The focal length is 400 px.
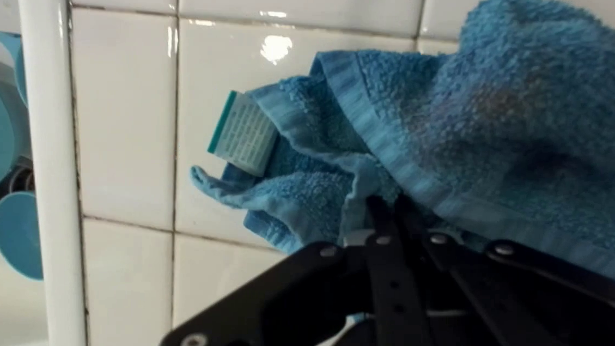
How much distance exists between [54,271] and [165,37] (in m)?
0.16

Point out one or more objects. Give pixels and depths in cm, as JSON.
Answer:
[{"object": "white label", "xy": [245, 133], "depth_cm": 17.5}]

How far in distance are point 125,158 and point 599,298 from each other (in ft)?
0.69

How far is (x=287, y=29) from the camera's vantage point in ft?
0.59

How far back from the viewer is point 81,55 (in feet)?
0.68

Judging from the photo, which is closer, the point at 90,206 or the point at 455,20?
the point at 455,20

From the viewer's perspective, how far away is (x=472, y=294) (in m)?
0.09

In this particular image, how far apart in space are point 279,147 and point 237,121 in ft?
0.07

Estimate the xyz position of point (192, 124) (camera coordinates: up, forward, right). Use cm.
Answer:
(2.4, 20.3, -5.8)

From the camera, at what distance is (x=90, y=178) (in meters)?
0.23

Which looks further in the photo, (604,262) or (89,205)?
(89,205)

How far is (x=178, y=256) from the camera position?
22.4 cm

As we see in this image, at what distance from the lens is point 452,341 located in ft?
0.28

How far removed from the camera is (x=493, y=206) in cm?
14.3

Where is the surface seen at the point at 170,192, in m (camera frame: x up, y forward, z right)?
(-0.010, 0.215, -0.073)

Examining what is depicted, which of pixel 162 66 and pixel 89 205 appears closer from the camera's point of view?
pixel 162 66

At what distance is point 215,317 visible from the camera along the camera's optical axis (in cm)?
9.4

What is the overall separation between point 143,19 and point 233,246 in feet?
0.40
